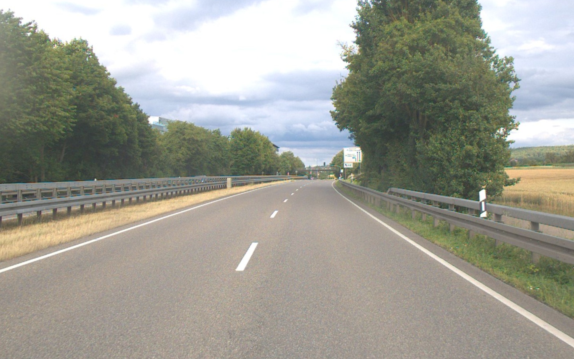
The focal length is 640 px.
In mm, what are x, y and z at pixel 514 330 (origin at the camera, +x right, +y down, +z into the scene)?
(2210, 1403, 6195)

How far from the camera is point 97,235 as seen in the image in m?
15.3

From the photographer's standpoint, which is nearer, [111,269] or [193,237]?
[111,269]

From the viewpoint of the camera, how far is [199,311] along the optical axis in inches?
280

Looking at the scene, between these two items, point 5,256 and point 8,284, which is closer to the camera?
point 8,284

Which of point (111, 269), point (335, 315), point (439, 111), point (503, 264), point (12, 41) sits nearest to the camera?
point (335, 315)

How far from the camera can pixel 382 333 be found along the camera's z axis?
6197 mm

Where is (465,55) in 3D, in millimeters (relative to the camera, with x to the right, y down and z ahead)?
(7600, -5022, 27053)

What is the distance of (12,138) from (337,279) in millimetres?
42738

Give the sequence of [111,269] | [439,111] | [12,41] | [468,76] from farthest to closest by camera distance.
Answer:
[12,41]
[439,111]
[468,76]
[111,269]

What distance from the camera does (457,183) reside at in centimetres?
2405

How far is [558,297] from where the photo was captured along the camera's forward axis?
8.06 metres

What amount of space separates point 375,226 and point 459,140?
328 inches

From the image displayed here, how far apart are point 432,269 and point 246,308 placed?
13.4ft

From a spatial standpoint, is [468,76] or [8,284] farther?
[468,76]

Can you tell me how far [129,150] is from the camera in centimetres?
6565

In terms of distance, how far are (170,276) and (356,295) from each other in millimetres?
2937

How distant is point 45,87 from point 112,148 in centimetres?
1974

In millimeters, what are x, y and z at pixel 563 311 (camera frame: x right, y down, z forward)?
(3124, 1419, 7165)

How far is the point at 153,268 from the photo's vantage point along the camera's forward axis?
1020 centimetres

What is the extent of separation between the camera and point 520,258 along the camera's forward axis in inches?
433

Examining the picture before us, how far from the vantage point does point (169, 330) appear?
20.9 ft

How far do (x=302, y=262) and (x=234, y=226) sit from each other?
748 cm
